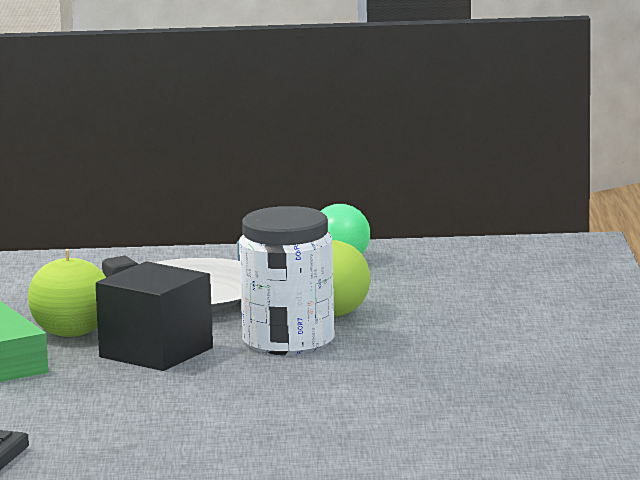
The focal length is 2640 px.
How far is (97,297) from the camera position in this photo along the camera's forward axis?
230.6cm

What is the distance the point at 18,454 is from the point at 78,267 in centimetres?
29.9

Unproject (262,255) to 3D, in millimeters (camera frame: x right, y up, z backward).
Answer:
(-50, -13, -2289)

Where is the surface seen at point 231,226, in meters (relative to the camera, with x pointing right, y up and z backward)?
(-0.100, 0.015, -2.997)

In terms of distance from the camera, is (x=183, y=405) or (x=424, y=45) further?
(x=424, y=45)

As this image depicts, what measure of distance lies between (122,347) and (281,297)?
0.479 feet

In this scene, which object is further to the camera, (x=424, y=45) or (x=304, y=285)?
(x=424, y=45)

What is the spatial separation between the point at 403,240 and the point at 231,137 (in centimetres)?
39.0

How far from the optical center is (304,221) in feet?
7.55

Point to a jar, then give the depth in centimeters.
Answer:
[286,280], 229.0 centimeters

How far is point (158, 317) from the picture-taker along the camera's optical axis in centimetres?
227.1

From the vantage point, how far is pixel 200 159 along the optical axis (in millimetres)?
2973

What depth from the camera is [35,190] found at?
2.98 meters

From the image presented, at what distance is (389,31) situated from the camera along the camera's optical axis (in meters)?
2.94

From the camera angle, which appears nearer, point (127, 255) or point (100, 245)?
point (127, 255)

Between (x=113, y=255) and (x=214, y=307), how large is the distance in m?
0.22

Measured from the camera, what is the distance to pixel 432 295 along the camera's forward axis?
97.22 inches

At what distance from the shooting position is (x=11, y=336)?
227.1cm
